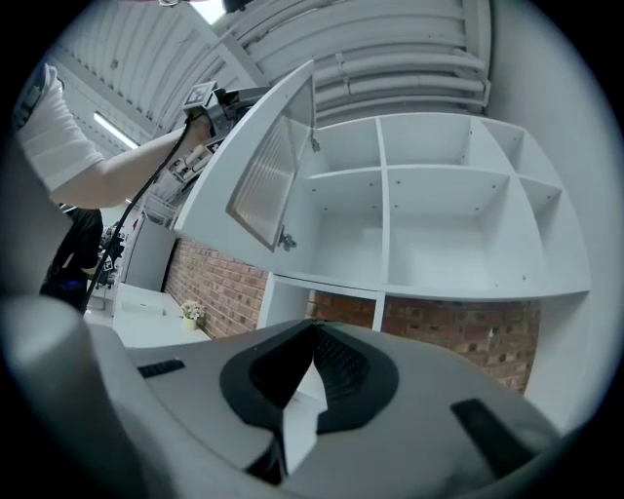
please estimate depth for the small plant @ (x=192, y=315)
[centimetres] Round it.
Close to 79 centimetres.
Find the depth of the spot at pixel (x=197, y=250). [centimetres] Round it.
Estimated at 126 centimetres.
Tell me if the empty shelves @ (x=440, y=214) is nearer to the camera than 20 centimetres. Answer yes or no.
No.
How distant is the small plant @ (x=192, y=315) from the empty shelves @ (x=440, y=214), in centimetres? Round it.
Around 149 centimetres, point to point.
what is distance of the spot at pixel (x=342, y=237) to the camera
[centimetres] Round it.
Roughly 60 centimetres from the viewpoint.
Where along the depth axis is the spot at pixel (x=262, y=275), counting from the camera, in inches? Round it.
Close to 32 inches.
